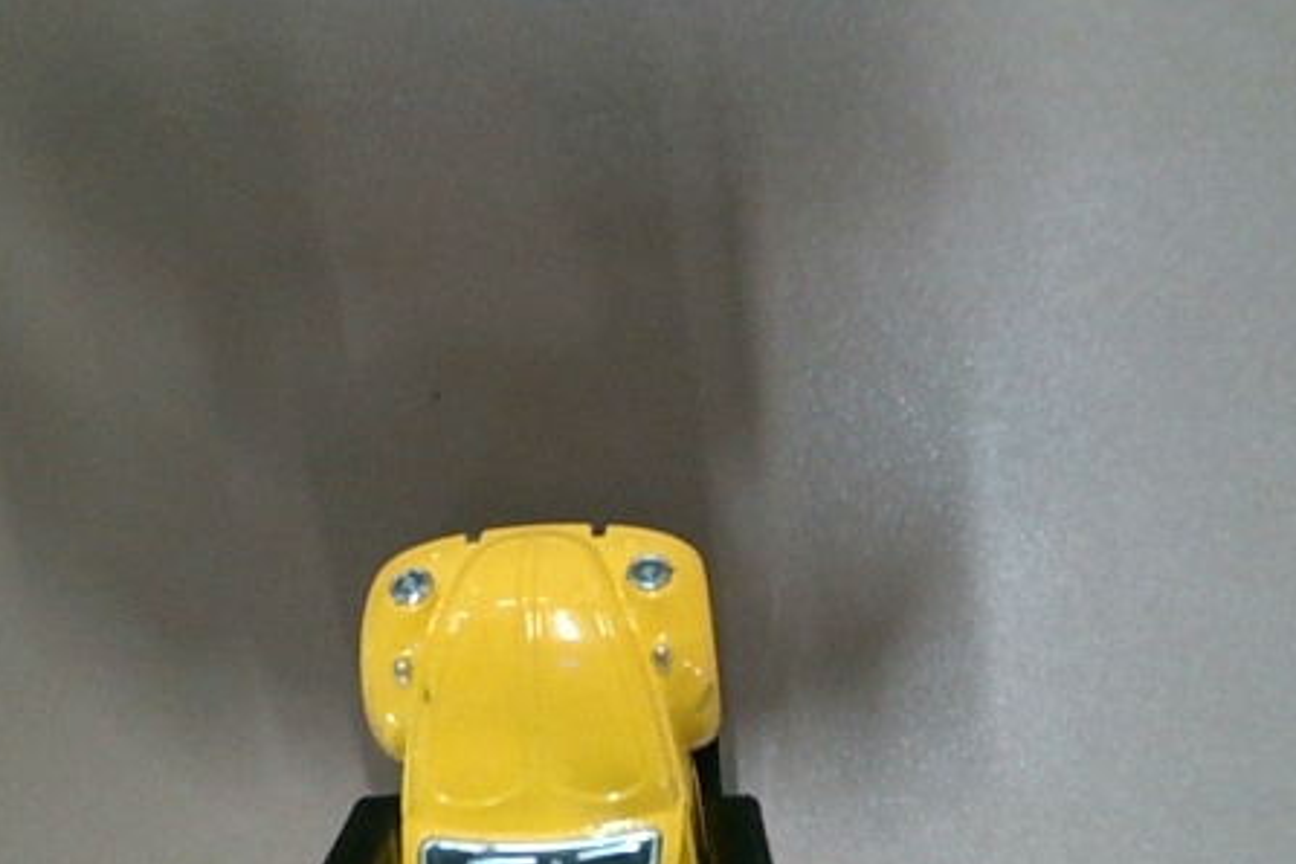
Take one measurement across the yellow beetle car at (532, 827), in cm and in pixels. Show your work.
True size ≈ 3.4 cm
Edges: (403, 829), (699, 826)
Size in pixels = sqrt((699 - 403)^2 + (829 - 826)^2) = 296 px
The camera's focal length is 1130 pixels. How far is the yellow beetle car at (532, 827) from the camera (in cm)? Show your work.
Distance = focal length * true size / size in pixels = 1130 * 3.4 / 296 = 13.0 cm
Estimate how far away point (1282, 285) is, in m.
0.146
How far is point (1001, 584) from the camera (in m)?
0.156
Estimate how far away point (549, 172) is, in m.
0.151
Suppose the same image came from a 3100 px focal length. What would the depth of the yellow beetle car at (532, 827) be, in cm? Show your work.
Distance = focal length * true size / size in pixels = 3100 * 3.4 / 296 = 35.6 cm
